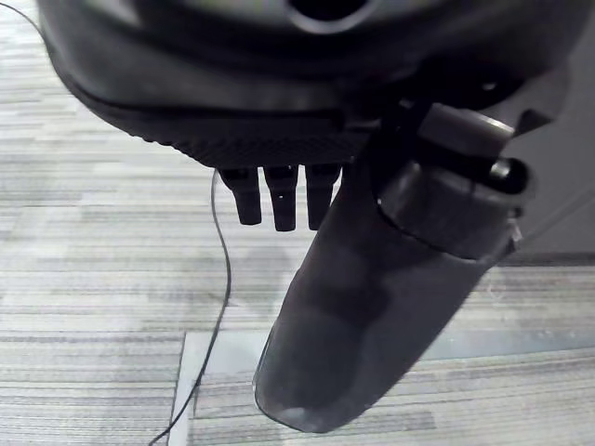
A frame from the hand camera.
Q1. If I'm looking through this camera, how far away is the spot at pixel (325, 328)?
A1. Around 8.2 centimetres

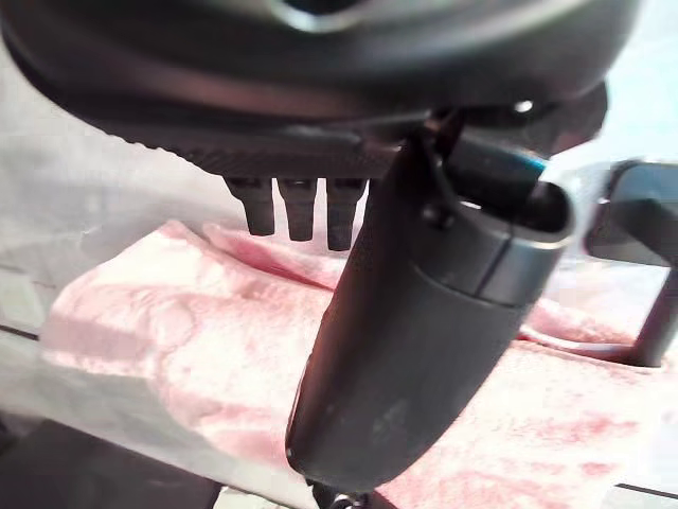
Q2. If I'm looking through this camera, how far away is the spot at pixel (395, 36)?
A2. Around 3.9 centimetres

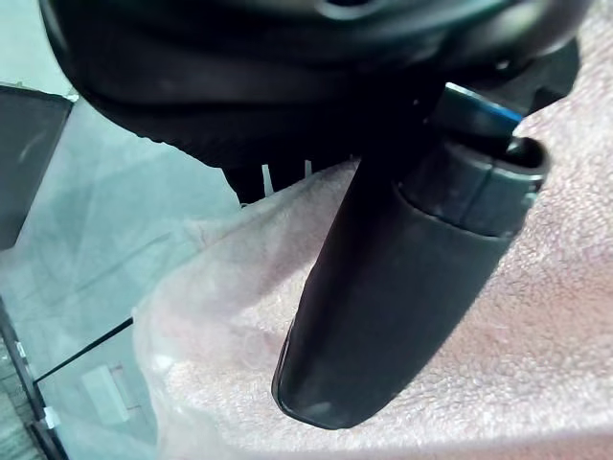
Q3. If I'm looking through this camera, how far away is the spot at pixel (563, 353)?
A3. Around 8.4 centimetres

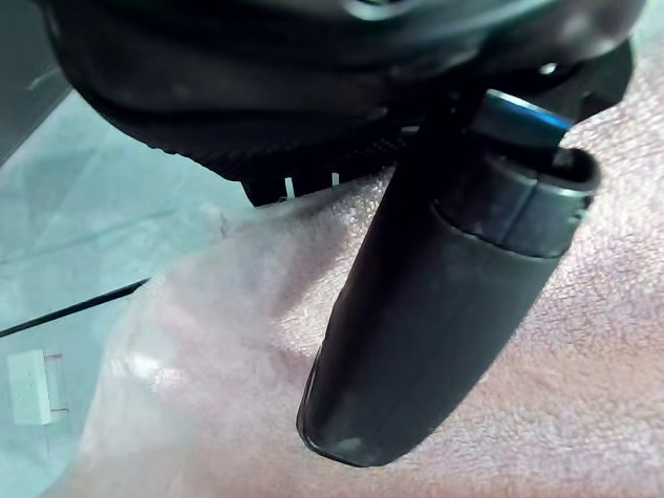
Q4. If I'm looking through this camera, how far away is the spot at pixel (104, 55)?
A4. Around 4.8 centimetres

